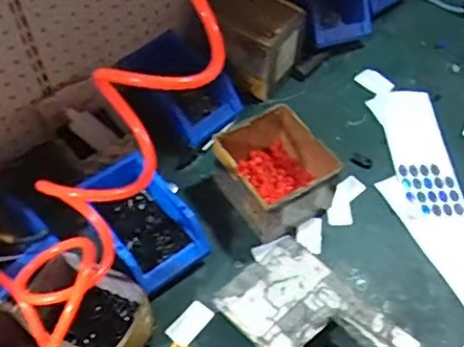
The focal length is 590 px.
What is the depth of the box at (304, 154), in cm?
89.1
